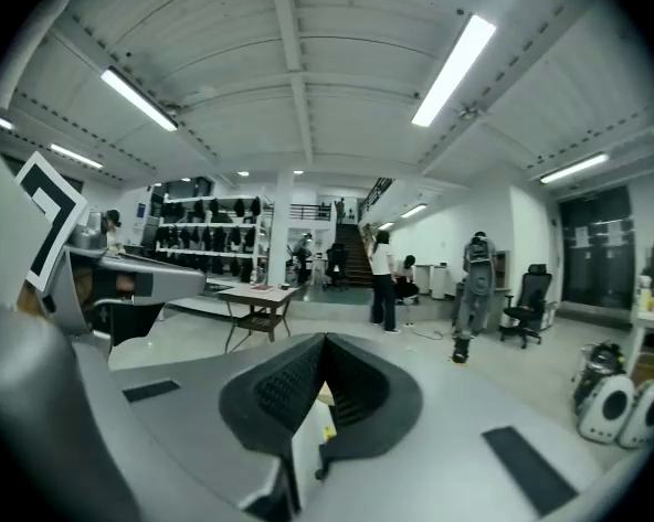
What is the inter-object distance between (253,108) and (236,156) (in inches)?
51.44

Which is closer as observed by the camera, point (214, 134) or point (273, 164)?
point (214, 134)

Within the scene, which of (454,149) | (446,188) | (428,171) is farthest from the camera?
(446,188)

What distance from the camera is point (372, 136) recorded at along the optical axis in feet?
6.71

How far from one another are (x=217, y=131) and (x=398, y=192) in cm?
406.4

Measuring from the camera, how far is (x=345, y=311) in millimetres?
2825

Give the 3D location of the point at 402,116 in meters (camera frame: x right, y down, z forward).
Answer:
(0.953, -1.814, 1.565)

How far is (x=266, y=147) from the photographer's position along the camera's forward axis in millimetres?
2422

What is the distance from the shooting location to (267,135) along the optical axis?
83.08 inches

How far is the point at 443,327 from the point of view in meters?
2.33

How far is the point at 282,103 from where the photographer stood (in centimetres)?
150.6

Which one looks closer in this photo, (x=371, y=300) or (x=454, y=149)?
(x=454, y=149)

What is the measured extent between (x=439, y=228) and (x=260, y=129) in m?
4.26

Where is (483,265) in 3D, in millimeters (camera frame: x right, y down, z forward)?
(2004, 79, 1670)

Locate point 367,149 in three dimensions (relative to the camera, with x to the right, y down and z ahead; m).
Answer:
(0.663, -1.835, 2.377)

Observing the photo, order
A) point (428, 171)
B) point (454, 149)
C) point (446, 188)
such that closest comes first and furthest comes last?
point (454, 149), point (428, 171), point (446, 188)

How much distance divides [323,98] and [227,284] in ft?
8.70

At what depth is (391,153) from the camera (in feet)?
7.91

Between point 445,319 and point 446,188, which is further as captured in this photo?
point 446,188

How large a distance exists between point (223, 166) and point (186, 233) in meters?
1.53

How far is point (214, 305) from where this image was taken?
88.20 inches

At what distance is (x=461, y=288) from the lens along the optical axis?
8.204 ft

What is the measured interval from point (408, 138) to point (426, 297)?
10.541 feet
